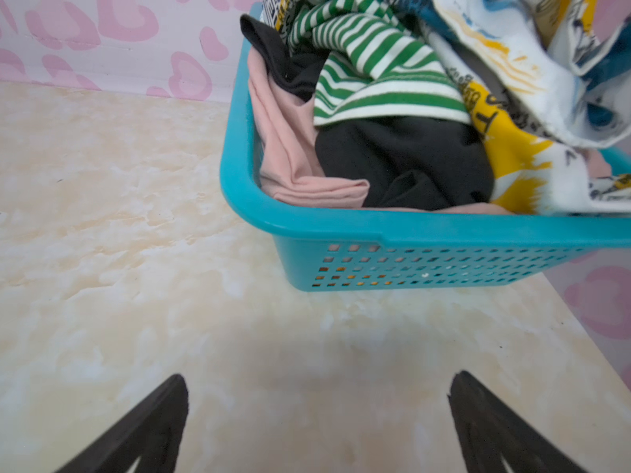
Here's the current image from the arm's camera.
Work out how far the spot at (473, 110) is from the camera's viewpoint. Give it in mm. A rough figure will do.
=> 119 millimeters
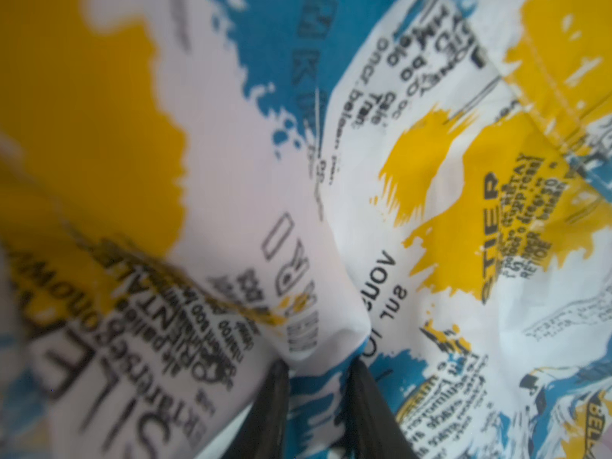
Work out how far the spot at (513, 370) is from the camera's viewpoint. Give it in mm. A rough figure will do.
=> 126 millimeters
